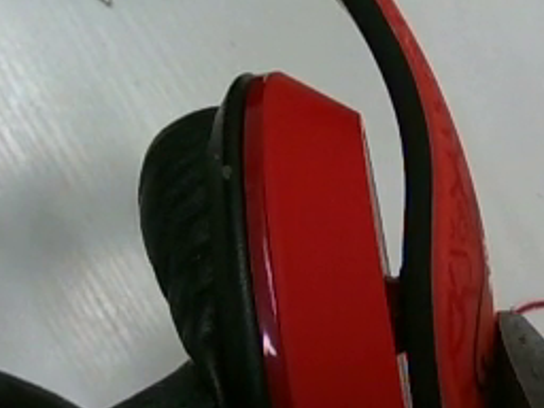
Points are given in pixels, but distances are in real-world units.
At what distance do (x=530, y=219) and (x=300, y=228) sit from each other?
32.6cm

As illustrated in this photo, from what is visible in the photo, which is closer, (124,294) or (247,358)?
(247,358)

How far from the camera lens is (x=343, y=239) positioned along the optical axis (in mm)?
114

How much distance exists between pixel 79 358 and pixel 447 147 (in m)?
0.268

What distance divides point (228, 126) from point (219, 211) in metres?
0.014

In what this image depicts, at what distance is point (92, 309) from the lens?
0.367 meters

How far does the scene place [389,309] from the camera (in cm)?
11.5

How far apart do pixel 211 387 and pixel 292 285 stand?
1.6 centimetres

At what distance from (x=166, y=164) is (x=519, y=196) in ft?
1.021

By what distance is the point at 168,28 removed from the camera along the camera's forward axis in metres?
0.402

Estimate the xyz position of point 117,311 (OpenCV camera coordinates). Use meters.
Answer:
(-0.064, 0.046, 0.369)

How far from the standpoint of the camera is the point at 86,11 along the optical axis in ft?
1.300

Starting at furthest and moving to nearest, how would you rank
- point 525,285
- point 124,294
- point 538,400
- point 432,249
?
point 525,285 > point 124,294 > point 432,249 > point 538,400

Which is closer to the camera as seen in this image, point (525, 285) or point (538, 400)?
point (538, 400)

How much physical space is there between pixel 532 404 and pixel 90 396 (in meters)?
0.290

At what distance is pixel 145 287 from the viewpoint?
37.3cm

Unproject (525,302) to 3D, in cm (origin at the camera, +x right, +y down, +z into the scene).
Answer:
(12.6, 4.9, 40.1)

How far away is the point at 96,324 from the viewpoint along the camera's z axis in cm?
36.6

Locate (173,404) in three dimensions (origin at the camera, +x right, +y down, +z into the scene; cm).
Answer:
(-1.1, 2.3, 10.0)

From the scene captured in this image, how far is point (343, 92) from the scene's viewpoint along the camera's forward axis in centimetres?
41.0

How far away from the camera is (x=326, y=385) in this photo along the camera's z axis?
0.106 m

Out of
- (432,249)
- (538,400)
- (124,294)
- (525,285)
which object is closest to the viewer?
(538,400)

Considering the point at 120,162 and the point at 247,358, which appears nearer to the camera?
the point at 247,358
